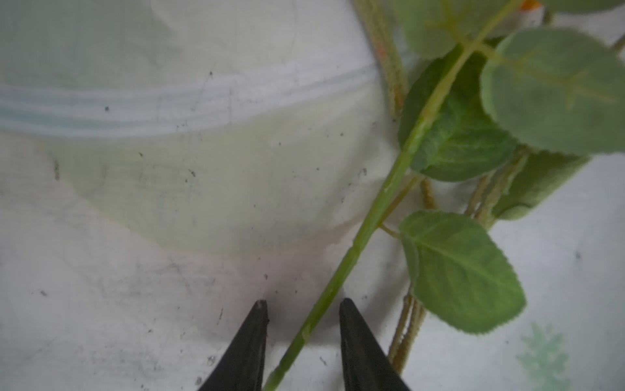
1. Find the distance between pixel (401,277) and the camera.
About 9.6 centimetres
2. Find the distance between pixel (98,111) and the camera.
About 9.3 centimetres
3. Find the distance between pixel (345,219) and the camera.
About 9.5 centimetres
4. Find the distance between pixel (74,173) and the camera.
About 9.5 centimetres
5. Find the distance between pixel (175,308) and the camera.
About 9.9 centimetres
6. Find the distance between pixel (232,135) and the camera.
About 9.3 centimetres
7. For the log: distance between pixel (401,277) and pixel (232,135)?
About 9.3 centimetres
